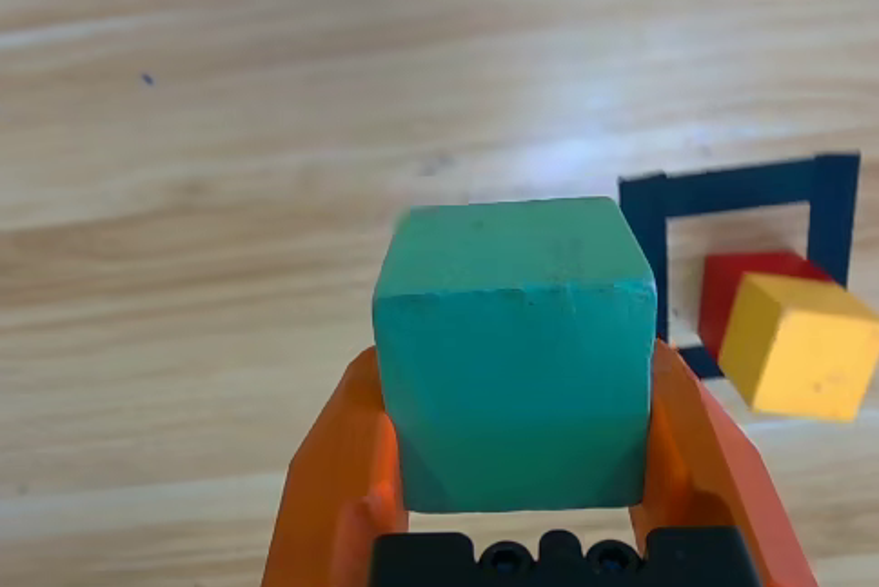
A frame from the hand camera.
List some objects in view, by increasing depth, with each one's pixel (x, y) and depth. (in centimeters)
1. red cube: [723, 273], 30.3 cm
2. dark blue square frame: [827, 182], 30.5 cm

